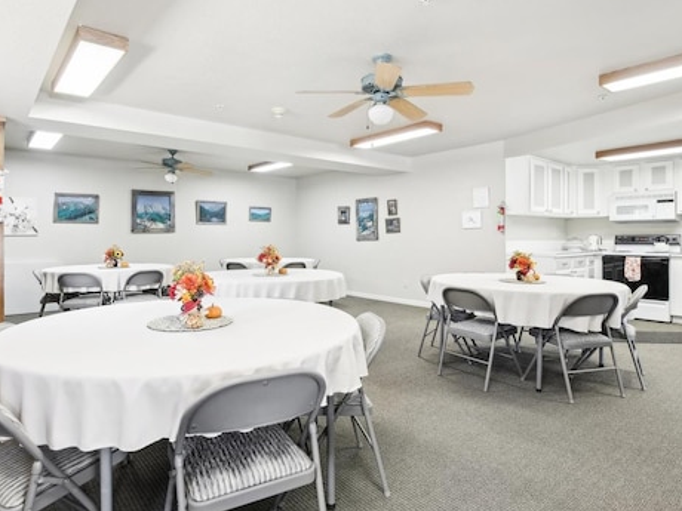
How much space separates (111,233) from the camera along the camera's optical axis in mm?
7207

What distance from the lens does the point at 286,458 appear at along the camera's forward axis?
1.54 meters

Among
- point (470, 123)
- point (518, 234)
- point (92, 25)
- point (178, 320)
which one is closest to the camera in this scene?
point (178, 320)

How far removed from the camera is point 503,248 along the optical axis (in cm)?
629

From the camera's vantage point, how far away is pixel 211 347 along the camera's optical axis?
1.73m

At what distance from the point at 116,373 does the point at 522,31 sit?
3.14m

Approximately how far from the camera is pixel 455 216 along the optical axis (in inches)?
271

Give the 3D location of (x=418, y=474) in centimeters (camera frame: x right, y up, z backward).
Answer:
(39, -111, -225)

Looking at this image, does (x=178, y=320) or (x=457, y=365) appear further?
(x=457, y=365)

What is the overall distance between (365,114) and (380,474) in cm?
376

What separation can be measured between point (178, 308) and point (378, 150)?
5.03 meters

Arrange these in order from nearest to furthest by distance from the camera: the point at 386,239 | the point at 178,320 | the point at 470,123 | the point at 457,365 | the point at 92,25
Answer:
the point at 178,320 → the point at 92,25 → the point at 457,365 → the point at 470,123 → the point at 386,239

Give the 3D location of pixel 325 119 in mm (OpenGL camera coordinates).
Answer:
(-194, 1613, -4990)

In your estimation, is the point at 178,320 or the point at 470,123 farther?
the point at 470,123

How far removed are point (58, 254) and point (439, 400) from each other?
21.1 feet

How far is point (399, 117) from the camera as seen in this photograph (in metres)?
5.01

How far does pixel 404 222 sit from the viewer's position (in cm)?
763

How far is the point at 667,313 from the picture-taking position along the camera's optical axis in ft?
19.4

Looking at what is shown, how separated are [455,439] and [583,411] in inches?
41.8

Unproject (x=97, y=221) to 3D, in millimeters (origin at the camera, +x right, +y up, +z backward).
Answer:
(-4154, 585, -7053)

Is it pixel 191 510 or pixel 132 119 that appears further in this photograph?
pixel 132 119

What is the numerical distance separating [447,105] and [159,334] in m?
3.80

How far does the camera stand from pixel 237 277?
4.35 meters
